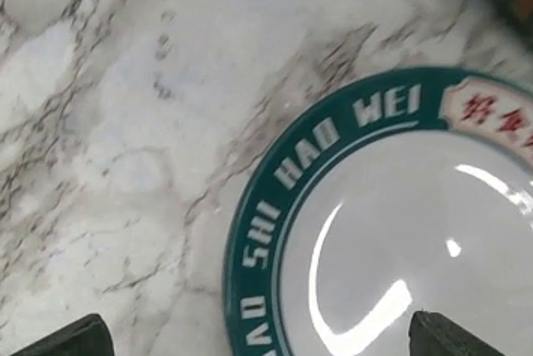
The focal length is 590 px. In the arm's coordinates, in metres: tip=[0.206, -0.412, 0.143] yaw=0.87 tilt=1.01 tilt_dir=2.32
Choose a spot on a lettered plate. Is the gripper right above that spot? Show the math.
Lettered plate: pixel (430, 188)
Where the gripper would land: (226, 327)
Gap right in the image ≈ 0.098 m
Gap up in the image ≈ 0.064 m
Image right, in the arm's axes = (cos(yaw), sin(yaw)) = (cos(0.87), sin(0.87)) = (0.645, 0.764)
Image up, in the arm's axes = (-sin(yaw), cos(yaw)) = (-0.764, 0.645)
Move = gap right × image right + gap up × image up = 0.098 × (0.645, 0.764) + 0.064 × (-0.764, 0.645) = (0.014, 0.116) m
Goal = tip + move = (0.206, -0.412) + (0.014, 0.116) = (0.220, -0.296) m
Length of the move = √(0.014² + 0.116²) = 0.117 m
Lined up (within 0.02 m)? 0.117 ≥ 0.02, so no
